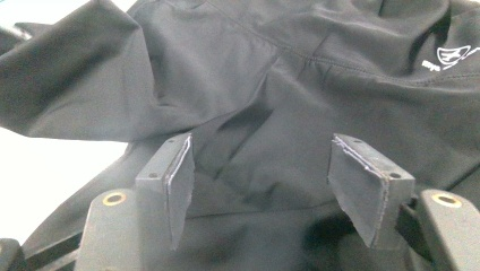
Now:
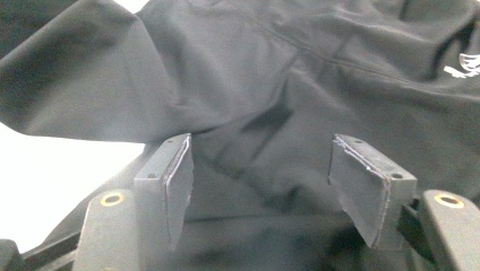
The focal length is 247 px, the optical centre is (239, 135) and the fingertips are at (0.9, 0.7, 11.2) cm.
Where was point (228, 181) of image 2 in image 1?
[206, 179]
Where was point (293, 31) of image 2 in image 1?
[274, 30]
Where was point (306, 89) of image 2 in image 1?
[286, 87]
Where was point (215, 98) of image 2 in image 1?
[196, 98]
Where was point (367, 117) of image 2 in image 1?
[346, 113]
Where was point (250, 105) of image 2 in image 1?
[230, 104]
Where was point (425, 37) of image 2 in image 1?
[401, 33]
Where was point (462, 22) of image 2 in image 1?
[437, 17]
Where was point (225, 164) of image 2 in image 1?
[204, 162]
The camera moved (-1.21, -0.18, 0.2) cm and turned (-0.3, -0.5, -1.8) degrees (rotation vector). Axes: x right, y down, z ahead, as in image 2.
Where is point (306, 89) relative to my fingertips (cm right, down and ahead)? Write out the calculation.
In image 1: (286, 87)
Lens distortion: small
Without the rotation = (286, 87) rotated by (0.3, 0.5, 1.8) degrees = (290, 87)
Shift in x = 290 − 306 = -16 px
Pixels from centre = 290 − 239 = 51 px
Depth = (focal length × move right − pixels from centre × move ahead) / shift = (247 × (-1.21) − 51 × 0.2) / (-16) = (-298.87 − 10.2) / (-16) = -309.07 / (-16) = 19.3 cm
Right of the camera = (x − centre x) × depth / focal length = (306 − 239) × 19.3 / 247 = 5.2 cm
Down from the camera = (y − centre y) × depth / focal length = (89 − 135) × 19.3 / 247 = -3.6 cm
From the fingertips = (right, down, depth) − fingertips = (5.2, -3.6, 19.3) − (0.9, 0.7, 11.2) = (4.3, -4.3, 8.1) cm
Between the fingers? no
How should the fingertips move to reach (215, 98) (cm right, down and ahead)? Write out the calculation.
In image 1: (196, 98)
Lens distortion: small
Without the rotation = (196, 98) rotated by (0.3, 0.5, 1.8) degrees = (199, 95)
Shift in x = 199 − 215 = -16 px
Pixels from centre = 199 − 239 = -40 px
Depth = (focal length × move right − pixels from centre × move ahead) / shift = (247 × (-1.21) − (-40) × 0.2) / (-16) = (-298.87 − (-8)) / (-16) = -290.87 / (-16) = 18.2 cm
Right of the camera = (x − centre x) × depth / focal length = (215 − 239) × 18.2 / 247 = -1.8 cm
Down from the camera = (y − centre y) × depth / focal length = (98 − 135) × 18.2 / 247 = -2.7 cm
From the fingertips = (right, down, depth) − fingertips = (-1.8, -2.7, 18.2) − (0.9, 0.7, 11.2) = (-2.7, -3.4, 7.0) cm
Between the fingers? no
